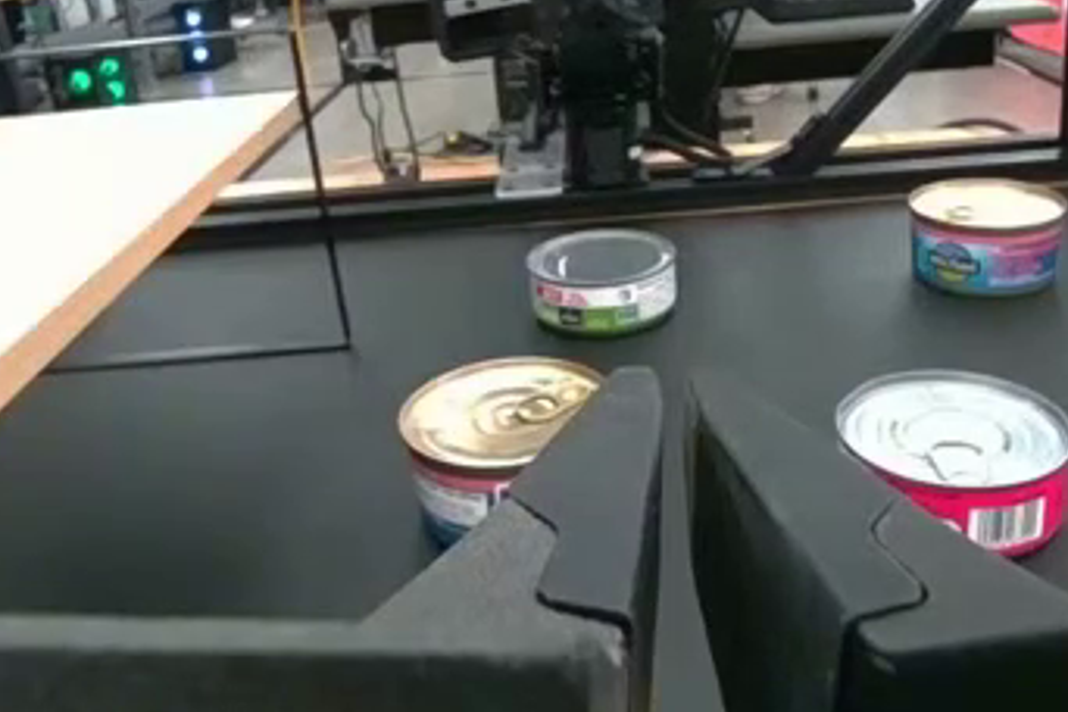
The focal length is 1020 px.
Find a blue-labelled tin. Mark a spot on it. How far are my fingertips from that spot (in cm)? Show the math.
Where the fingertips would meet: at (664, 432), depth ≈ 11.0 cm
Blue-labelled tin: at (982, 223), depth ≈ 58.6 cm
Ahead = object depth − fingertip depth = 58.6 − 11.0 = 47.6 cm
Right of the fingertips ≈ 22.9 cm
Down from the fingertips ≈ -3.8 cm
Straight-line distance = √(ahead² + right² + down²) = √(47.6² + 22.9² + (-3.8)²) = 53.0 cm
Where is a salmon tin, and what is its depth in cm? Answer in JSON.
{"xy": [482, 416], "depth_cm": 40.6}
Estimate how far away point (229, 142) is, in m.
0.447
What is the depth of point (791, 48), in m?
1.177
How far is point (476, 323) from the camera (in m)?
0.617
